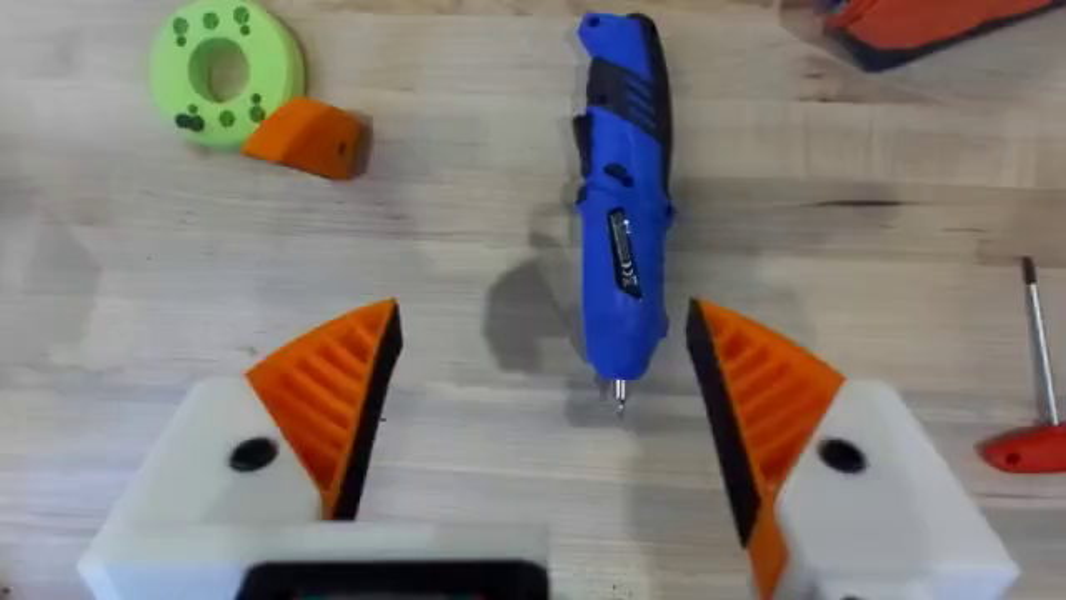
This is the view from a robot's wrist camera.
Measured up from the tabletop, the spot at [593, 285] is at 38 mm.
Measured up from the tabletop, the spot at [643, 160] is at 38 mm.
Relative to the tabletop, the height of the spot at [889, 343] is 0 mm.
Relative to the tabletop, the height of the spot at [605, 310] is 41 mm.
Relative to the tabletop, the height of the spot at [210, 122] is 20 mm.
